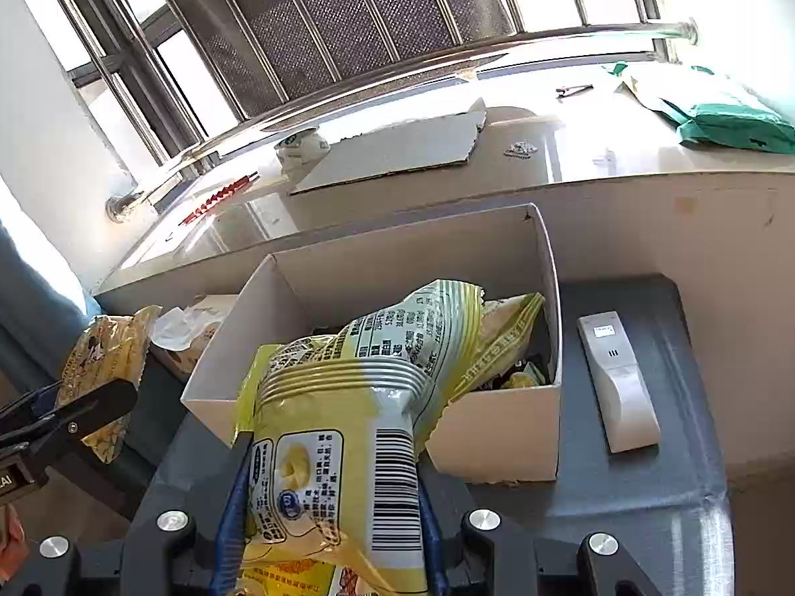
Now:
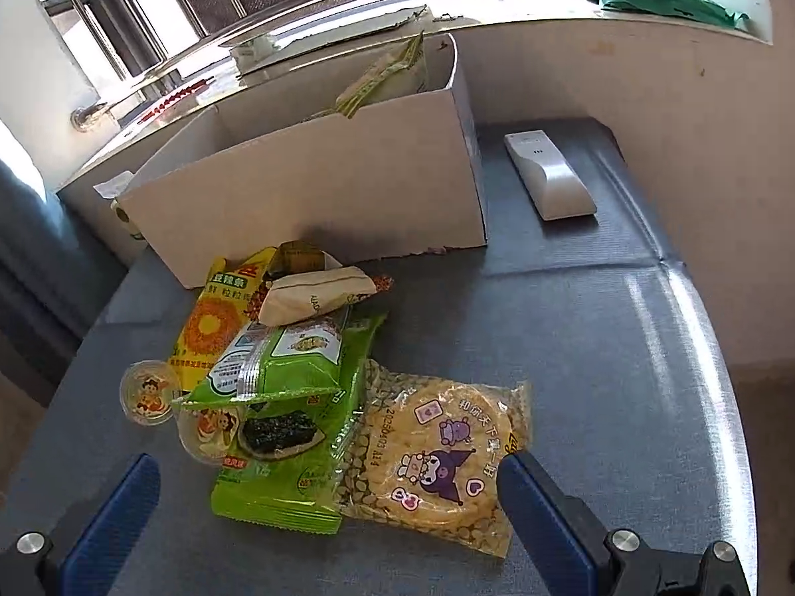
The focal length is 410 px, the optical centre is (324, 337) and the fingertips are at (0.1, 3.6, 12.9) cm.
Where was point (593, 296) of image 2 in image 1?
[641, 541]
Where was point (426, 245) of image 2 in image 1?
[500, 478]
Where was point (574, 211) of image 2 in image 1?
[641, 442]
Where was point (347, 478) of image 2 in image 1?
out of view
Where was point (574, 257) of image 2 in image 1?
[633, 498]
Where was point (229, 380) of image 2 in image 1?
out of view
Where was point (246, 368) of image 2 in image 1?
out of view
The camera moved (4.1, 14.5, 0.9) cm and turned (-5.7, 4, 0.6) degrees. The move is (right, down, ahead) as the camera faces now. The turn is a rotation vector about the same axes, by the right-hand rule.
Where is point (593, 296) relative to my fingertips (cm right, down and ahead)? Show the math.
Same point in image 1: (641, 541)
Lens distortion: too large to triangulate
Depth ≈ 21.1 cm
Right of the camera ≈ 16.5 cm
Down from the camera ≈ -2.6 cm
From the fingertips = (right, down, depth) − fingertips = (16.5, -2.6, 21.1) − (0.1, 3.6, 12.9) = (16.4, -6.2, 8.2) cm
Is that point where the fingertips would close? no
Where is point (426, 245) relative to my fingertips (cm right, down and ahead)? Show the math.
Same point in image 1: (500, 478)
Lens distortion: too large to triangulate
Depth ≈ 28.7 cm
Right of the camera ≈ 7.5 cm
Down from the camera ≈ -6.7 cm
From the fingertips = (right, down, depth) − fingertips = (7.5, -6.7, 28.7) − (0.1, 3.6, 12.9) = (7.4, -10.3, 15.8) cm
Is that point where the fingertips would close? no
